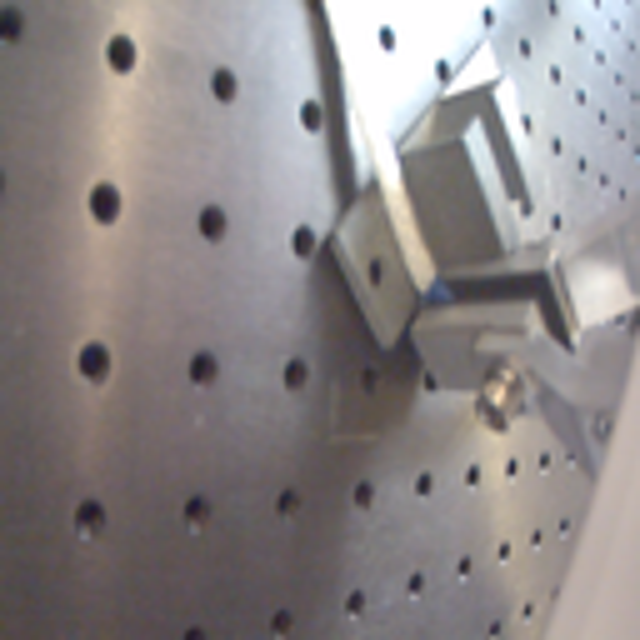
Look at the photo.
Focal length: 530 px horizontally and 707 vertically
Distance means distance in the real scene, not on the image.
pixel (x=142, y=237) distance from pixel (x=172, y=362) ... 2.0 cm
foreground pick, pixel (x=172, y=362) vs pixel (x=337, y=577) ... Pixel (x=172, y=362)
pixel (x=417, y=232) distance from lens ... 13.6 cm
camera depth of pixel (x=32, y=392) ... 8.8 cm
farthest of pixel (x=502, y=127) and pixel (x=47, y=222) ... Pixel (x=502, y=127)
depth at pixel (x=142, y=237) ... 10.1 cm
